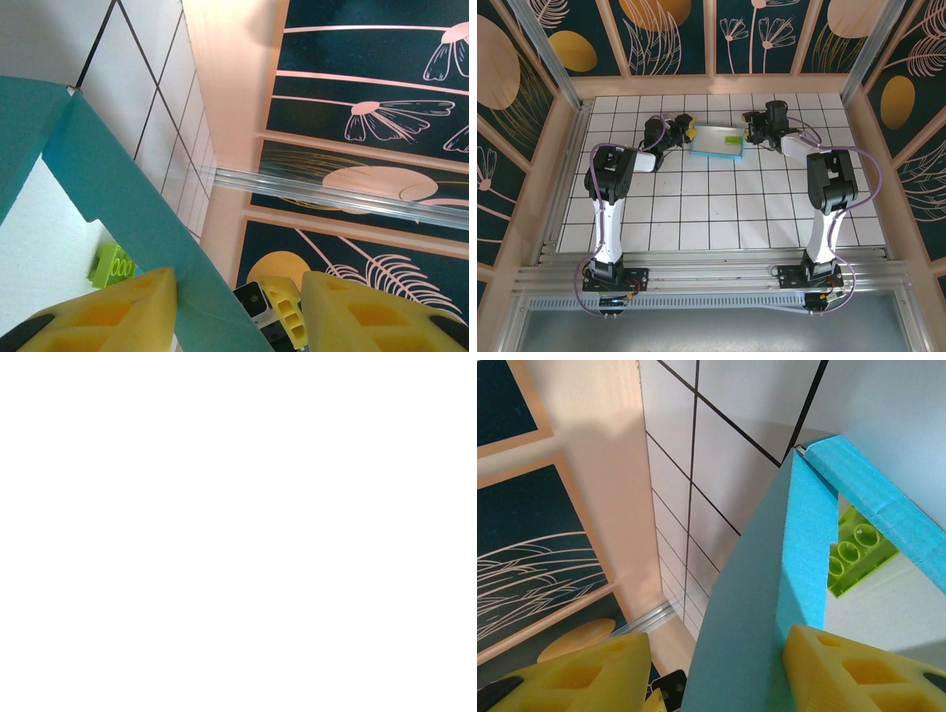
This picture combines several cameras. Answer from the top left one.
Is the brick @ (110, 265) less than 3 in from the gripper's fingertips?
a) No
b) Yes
a
